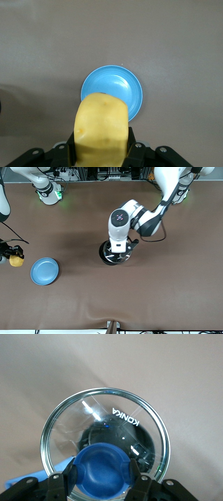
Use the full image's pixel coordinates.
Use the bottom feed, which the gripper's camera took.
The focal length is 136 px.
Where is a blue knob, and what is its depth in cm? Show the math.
Pixel: (102, 468)
Edges: (77, 472), (129, 469)
Apparent size = sqrt((129 - 77)**2 + (472 - 469)**2) = 52 px
Physical size ~ 5.1 cm
Distance from the camera = focal length * physical size / apparent size = 136 * 5.1 / 52 = 13.3 cm
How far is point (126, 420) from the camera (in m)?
0.203
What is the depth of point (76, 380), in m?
0.341
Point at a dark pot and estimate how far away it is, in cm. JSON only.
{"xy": [139, 438], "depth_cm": 20.7}
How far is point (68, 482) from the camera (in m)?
0.119
